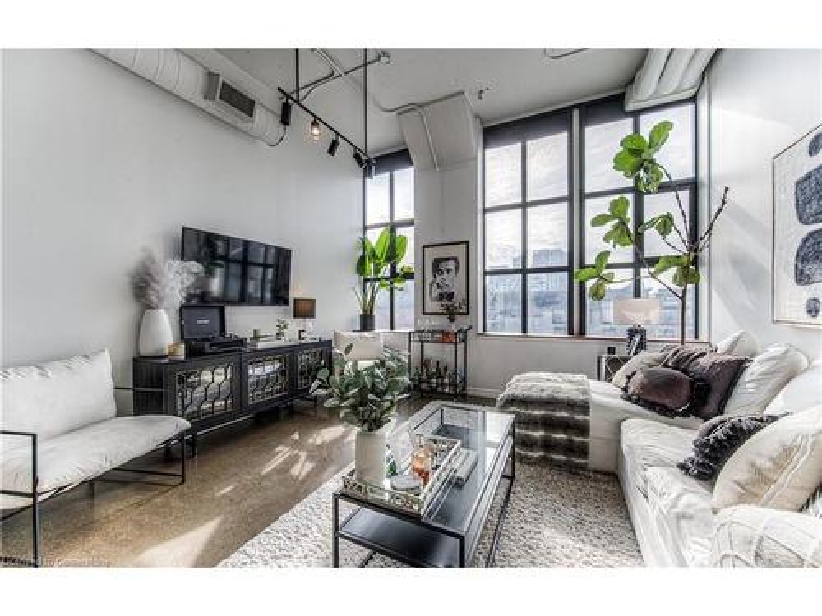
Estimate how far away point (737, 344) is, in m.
2.254
